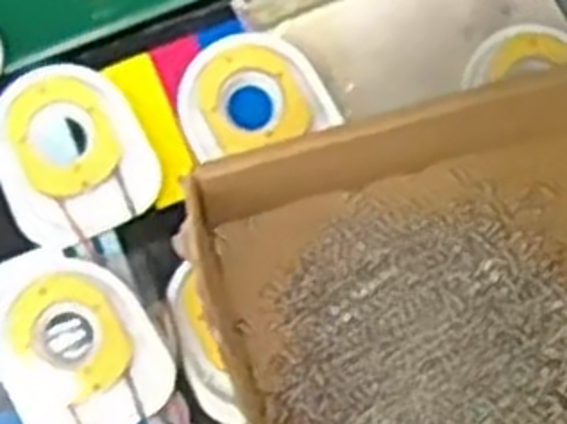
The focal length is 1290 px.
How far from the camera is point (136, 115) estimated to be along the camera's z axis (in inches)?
17.00

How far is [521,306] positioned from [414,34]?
0.339 ft

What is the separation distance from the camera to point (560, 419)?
1.327 ft

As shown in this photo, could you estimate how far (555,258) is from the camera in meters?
0.421

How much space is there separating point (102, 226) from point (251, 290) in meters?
0.054

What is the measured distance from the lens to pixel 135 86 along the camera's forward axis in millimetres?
436

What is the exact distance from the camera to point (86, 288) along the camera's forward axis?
0.409 meters

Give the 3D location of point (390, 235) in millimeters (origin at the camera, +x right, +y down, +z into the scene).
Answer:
(35, 8, 421)

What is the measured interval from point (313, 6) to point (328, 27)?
11mm

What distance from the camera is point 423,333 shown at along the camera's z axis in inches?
16.05

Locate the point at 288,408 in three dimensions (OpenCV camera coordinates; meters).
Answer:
(0.002, 0.062, 0.405)

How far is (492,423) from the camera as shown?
0.400m

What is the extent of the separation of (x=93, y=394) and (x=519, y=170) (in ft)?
0.513

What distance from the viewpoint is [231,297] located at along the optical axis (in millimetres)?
417

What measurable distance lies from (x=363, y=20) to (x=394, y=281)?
0.311ft

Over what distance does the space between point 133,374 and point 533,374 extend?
12.6 cm

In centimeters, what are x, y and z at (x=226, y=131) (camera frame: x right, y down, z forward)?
(-1.9, -2.7, 43.1)

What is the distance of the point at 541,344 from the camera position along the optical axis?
410 mm
